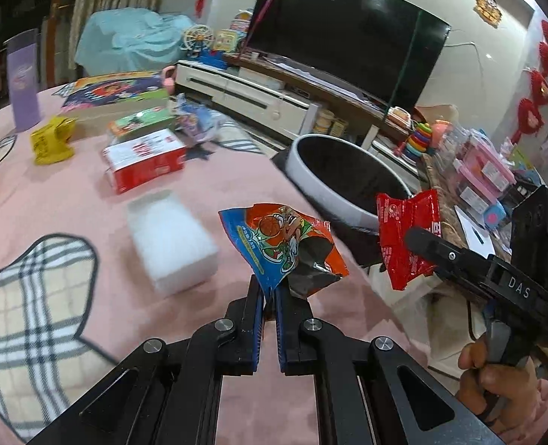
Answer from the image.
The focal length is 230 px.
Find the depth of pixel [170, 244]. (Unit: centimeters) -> About 14.2 centimeters
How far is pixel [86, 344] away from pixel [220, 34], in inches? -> About 77.6 inches
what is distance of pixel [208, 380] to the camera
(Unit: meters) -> About 0.052 meters
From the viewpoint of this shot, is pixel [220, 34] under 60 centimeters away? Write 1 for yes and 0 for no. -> 0
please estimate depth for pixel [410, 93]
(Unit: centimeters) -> About 98.8 centimeters
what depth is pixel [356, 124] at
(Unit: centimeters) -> About 127.2 centimeters
